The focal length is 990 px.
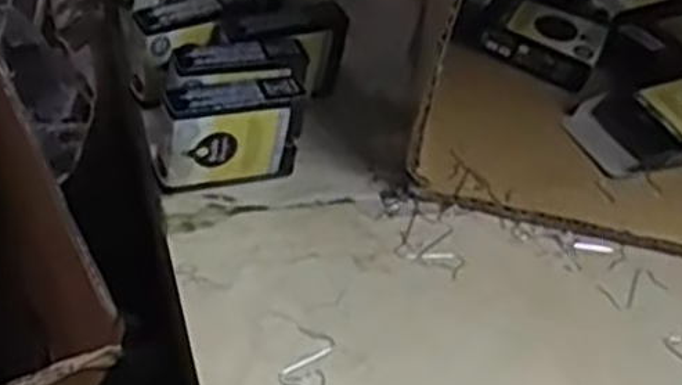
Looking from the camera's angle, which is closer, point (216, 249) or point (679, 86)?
point (216, 249)

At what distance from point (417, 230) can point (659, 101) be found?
6.62 inches

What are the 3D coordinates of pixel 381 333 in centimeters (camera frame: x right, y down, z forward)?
(1.8, 6.5, 47.0)

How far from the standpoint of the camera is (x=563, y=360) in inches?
18.70

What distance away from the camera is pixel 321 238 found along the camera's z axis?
0.504m

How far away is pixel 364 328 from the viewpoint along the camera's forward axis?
18.50 inches

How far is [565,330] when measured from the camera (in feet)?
1.598

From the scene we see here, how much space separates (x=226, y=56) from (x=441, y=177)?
0.433ft

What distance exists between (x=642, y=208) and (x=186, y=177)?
9.65 inches

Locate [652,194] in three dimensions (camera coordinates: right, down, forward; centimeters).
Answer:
(16.7, 0.0, 55.9)

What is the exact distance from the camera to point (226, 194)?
513mm

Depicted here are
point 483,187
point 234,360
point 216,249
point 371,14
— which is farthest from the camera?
point 371,14

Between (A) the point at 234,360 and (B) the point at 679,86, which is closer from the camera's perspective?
(A) the point at 234,360

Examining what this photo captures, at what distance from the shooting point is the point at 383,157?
545mm

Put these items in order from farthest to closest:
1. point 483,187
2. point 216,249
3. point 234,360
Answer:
point 483,187, point 216,249, point 234,360

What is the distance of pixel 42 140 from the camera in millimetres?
933

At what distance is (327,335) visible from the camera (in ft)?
1.518

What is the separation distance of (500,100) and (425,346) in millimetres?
180

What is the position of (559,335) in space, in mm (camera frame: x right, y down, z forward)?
(102, 67, 484)

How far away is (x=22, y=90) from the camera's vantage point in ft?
3.250

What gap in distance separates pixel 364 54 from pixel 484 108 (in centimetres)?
7.9

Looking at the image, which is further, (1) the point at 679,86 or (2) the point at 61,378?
(1) the point at 679,86

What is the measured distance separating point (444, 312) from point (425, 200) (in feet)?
0.223
